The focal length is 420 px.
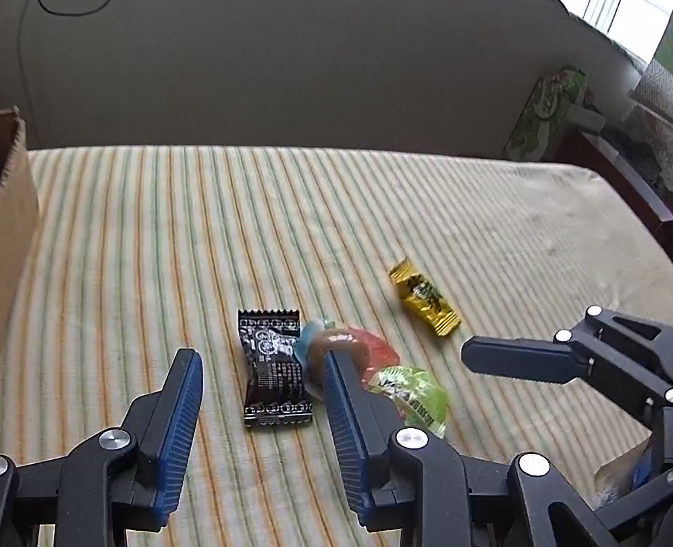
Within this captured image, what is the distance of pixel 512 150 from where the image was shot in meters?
0.941

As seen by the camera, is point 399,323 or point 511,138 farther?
point 511,138

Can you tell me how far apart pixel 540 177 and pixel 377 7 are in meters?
0.404

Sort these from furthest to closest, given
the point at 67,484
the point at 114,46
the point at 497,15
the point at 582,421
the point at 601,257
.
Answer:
1. the point at 497,15
2. the point at 114,46
3. the point at 601,257
4. the point at 582,421
5. the point at 67,484

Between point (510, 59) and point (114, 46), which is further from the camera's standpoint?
point (510, 59)

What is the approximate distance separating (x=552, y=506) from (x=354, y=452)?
0.043m

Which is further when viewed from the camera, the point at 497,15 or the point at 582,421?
the point at 497,15

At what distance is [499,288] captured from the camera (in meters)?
0.258

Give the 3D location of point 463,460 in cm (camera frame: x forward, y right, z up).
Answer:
(8.0, 2.8, -4.0)

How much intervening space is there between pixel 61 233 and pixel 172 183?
0.245ft

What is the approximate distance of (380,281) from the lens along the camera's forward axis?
0.229 meters

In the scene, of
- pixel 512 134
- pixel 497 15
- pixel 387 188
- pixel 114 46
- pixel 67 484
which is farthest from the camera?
pixel 512 134

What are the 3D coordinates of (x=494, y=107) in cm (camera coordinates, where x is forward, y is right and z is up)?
(84.0, 37.0, 36.2)

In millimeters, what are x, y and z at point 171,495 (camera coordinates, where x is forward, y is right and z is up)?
(72, -32, -46)

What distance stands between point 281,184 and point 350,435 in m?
0.199

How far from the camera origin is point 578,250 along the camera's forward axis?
0.327 metres

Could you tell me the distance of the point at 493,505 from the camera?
70mm

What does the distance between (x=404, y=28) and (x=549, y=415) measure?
25.59 inches

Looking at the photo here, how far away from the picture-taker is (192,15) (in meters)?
0.491

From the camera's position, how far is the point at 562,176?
0.407 m

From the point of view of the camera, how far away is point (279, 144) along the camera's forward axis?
0.716m

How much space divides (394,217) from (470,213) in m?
0.072

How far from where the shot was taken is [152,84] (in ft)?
1.796
